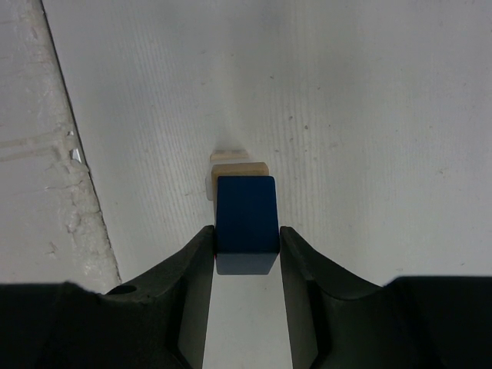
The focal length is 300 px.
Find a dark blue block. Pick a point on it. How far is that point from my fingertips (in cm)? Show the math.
Where the fingertips would meet: pixel (249, 225), depth ≈ 14.9 cm
Dark blue block: pixel (247, 223), depth ≈ 14.2 cm
Ahead = object depth − fingertip depth = 14.2 − 14.9 = -0.7 cm
Right of the fingertips ≈ -0.1 cm
Down from the fingertips ≈ -0.2 cm
Total distance = √(ahead² + right² + down²) = √((-0.7)² + (-0.1)² + (-0.2)²) = 0.7 cm
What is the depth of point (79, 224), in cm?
24.9
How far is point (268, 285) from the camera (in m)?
0.270
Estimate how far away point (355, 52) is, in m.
0.226
